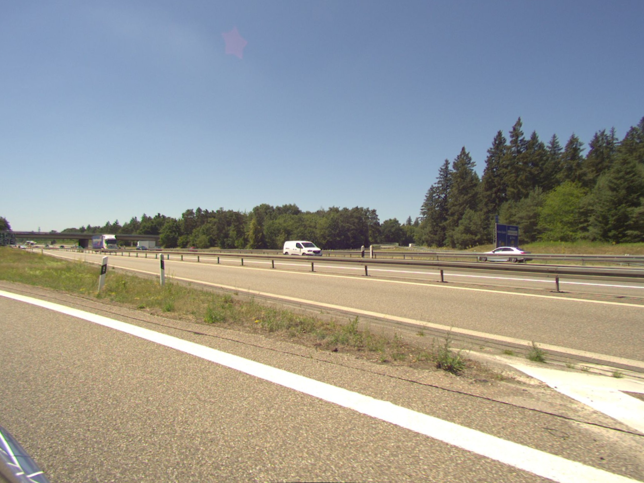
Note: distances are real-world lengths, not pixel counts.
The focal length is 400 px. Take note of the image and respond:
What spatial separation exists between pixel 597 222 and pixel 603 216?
10.7ft

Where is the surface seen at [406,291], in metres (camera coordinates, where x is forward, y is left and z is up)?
(11.99, -2.53, -1.44)

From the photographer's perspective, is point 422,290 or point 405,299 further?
point 422,290

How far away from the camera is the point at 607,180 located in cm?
7631

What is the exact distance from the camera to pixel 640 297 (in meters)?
11.3

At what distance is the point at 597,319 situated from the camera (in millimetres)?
7377

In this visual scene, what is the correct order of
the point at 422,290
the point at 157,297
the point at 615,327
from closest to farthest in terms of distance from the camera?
the point at 615,327 < the point at 157,297 < the point at 422,290

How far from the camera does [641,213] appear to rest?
6987 cm

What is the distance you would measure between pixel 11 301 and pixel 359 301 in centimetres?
825

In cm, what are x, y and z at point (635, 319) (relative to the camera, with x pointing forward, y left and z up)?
(728, -566, -137)

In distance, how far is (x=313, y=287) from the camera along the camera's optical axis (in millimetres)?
13420

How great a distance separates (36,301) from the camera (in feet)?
30.6

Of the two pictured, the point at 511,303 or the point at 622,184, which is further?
the point at 622,184

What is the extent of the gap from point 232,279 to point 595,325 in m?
13.0

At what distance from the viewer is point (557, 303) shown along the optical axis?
372 inches

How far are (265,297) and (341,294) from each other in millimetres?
2132

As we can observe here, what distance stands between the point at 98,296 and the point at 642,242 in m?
87.5

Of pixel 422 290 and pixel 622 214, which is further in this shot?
pixel 622 214

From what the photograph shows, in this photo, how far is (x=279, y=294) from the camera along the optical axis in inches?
445

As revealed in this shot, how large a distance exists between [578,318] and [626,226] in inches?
3300

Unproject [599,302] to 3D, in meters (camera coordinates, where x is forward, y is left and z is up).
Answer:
(9.33, -6.44, -1.39)

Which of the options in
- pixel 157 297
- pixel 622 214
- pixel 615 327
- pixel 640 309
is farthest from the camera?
pixel 622 214

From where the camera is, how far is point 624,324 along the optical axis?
272 inches
